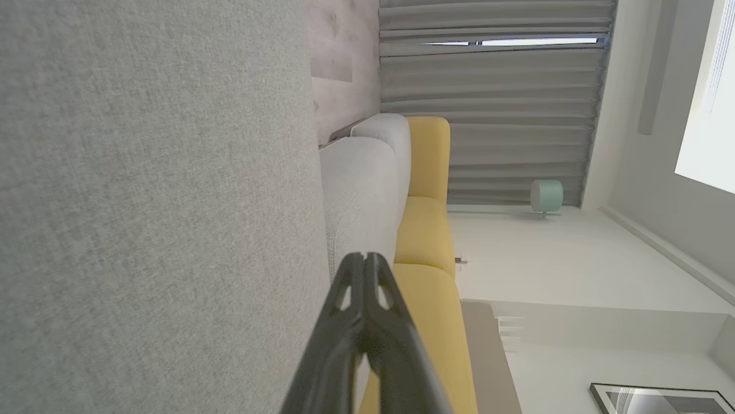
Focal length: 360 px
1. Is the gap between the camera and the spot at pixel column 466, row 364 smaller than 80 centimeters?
nope
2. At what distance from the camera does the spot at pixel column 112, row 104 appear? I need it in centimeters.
12.3 centimeters
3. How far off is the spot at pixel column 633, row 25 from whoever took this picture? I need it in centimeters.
309.1 centimeters
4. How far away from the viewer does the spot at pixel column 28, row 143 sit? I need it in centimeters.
9.6 centimeters
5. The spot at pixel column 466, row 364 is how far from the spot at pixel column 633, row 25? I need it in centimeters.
343.8 centimeters
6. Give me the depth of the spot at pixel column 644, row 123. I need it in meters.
3.091 meters
